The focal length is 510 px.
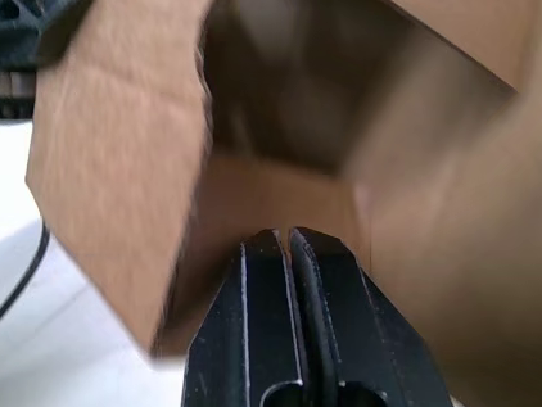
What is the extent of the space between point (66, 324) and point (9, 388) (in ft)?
0.164

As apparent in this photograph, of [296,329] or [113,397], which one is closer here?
[296,329]

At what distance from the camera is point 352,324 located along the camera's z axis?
0.222 feet

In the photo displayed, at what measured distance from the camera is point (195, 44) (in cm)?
7.5

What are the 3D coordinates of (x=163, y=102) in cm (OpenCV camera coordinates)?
(-1.8, -1.6, 8.1)

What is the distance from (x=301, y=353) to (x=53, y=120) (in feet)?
0.276

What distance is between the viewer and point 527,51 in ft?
0.283

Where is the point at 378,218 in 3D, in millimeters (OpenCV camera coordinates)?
(24, 4, 120)

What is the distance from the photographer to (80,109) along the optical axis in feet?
0.345

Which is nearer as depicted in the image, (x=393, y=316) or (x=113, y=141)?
(x=393, y=316)

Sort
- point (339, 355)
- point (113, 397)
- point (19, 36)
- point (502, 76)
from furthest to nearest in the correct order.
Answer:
point (113, 397)
point (19, 36)
point (502, 76)
point (339, 355)

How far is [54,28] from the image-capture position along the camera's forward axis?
0.358ft

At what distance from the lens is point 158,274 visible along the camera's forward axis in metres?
0.078

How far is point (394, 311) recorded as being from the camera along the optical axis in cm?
7.2

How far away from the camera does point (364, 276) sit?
77 millimetres

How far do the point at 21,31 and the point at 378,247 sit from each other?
3.90 inches

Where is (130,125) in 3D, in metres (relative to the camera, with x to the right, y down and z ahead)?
(-0.025, -0.014, 0.089)

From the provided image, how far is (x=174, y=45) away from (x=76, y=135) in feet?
0.125

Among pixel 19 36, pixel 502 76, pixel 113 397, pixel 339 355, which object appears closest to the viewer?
pixel 339 355

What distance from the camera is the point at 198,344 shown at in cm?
6.8

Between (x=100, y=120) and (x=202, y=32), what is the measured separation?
3.4 centimetres

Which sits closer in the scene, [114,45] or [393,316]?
[393,316]
